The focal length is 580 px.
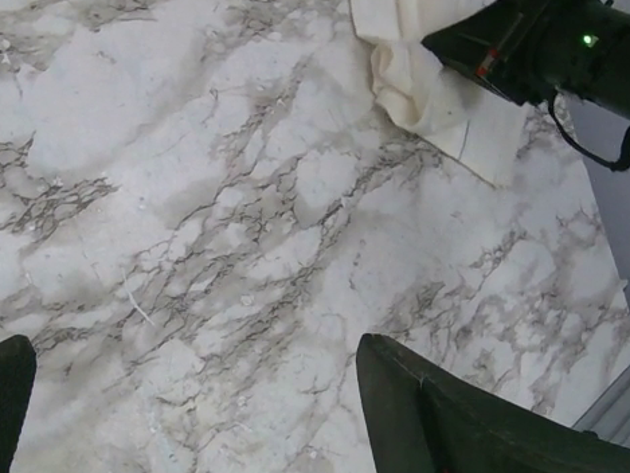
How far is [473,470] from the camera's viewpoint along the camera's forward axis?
8.7cm

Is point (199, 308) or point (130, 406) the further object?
point (199, 308)

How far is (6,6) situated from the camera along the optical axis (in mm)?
321

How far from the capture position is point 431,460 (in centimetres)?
10.2

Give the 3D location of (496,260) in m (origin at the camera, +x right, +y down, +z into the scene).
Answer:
(0.170, 0.024, 0.590)

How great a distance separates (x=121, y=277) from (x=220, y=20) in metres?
0.20

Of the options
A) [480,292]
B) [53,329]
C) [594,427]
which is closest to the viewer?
[53,329]

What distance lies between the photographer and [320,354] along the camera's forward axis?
1.420 feet

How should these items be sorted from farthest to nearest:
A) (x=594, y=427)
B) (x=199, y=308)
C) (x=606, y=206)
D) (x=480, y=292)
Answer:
(x=606, y=206) > (x=594, y=427) > (x=480, y=292) > (x=199, y=308)

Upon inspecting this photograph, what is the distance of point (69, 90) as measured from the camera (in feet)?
1.11

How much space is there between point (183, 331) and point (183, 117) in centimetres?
14.3

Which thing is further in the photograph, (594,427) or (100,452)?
(594,427)

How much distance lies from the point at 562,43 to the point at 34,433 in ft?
1.38

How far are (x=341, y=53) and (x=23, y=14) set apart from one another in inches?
10.00

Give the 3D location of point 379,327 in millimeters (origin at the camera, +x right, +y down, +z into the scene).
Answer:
(50, 73, 477)

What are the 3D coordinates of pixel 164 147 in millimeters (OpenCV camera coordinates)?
(-99, -58, 375)

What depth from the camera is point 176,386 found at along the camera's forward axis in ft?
1.16

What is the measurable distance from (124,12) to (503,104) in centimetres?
40.4

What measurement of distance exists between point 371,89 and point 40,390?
35.6cm

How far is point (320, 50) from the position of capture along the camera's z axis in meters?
0.48

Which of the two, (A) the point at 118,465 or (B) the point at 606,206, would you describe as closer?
(A) the point at 118,465

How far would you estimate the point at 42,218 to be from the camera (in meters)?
0.32

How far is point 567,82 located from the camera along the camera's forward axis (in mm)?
435
